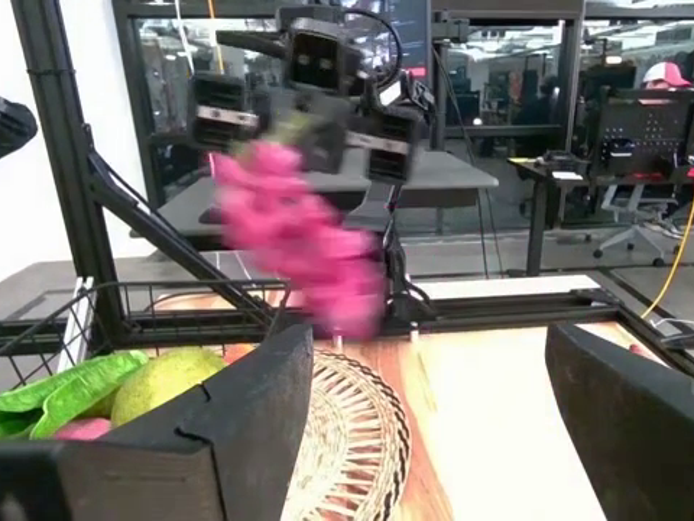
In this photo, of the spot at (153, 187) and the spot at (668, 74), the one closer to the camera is the spot at (668, 74).
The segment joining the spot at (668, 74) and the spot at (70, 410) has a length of 2.70 m.
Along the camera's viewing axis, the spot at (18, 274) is 3.24 m out.
